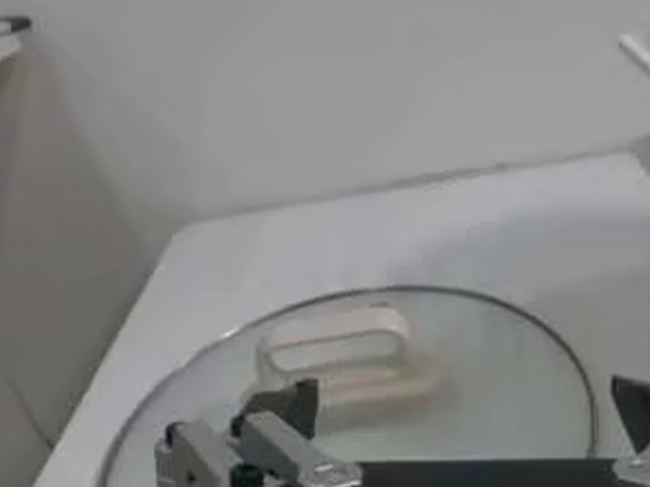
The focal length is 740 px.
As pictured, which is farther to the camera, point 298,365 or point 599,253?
point 599,253

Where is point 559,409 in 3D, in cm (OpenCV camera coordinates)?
(13.1, 9.3, 39.8)

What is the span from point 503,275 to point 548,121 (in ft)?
0.75

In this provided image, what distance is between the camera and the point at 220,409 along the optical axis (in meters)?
0.47

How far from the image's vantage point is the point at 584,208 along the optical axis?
0.61 meters

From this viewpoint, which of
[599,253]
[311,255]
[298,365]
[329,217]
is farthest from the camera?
[329,217]

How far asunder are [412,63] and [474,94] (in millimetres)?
68

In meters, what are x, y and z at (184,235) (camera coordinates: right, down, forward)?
(-0.132, -0.008, 0.735)

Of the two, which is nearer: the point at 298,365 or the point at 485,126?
the point at 298,365

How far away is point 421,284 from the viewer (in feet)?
1.79

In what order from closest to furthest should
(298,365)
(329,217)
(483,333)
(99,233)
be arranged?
1. (298,365)
2. (483,333)
3. (329,217)
4. (99,233)

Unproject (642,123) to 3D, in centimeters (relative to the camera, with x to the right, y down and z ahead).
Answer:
(31.5, -11.9, 69.0)

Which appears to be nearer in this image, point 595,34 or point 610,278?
point 610,278

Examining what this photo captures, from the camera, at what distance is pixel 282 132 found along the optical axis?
2.379 feet

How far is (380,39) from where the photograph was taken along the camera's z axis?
67.8cm

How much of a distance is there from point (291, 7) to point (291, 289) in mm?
262

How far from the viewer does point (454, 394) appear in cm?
43.3

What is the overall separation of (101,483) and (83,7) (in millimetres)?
440

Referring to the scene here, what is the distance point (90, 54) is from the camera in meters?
0.71

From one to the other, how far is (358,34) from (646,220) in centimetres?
30.9

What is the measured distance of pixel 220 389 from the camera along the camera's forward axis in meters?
0.49

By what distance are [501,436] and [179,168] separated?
1.523ft

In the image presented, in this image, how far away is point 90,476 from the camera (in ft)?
1.47
